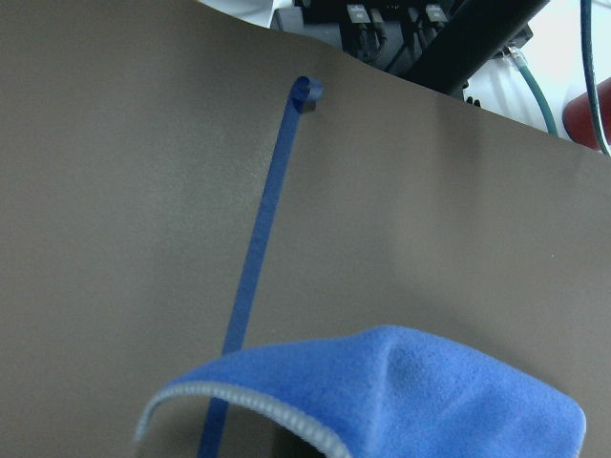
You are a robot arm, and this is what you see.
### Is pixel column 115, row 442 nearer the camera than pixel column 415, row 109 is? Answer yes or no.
Yes

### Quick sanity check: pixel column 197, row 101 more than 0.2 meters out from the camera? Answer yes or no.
Yes

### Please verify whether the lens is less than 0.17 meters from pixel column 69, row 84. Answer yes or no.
No

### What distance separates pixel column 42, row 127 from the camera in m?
0.240 meters, roughly.

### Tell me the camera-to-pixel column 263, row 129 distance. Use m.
About 0.276 meters.

